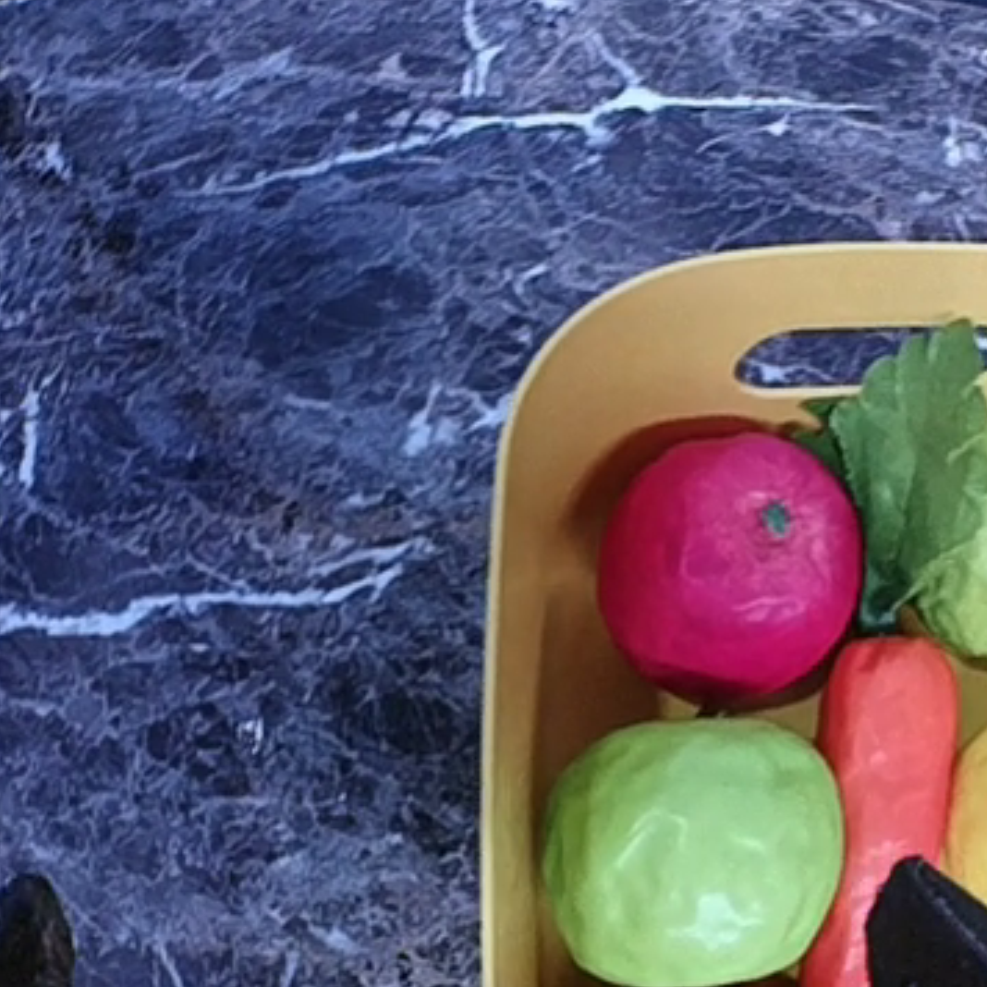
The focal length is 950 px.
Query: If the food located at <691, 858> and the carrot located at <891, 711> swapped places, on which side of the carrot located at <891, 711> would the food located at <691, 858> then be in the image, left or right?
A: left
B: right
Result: B: right
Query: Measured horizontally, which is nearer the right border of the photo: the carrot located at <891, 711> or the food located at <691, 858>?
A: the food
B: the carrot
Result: B: the carrot
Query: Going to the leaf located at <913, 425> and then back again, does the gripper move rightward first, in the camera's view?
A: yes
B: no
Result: A: yes
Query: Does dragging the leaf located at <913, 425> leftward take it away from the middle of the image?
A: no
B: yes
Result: A: no
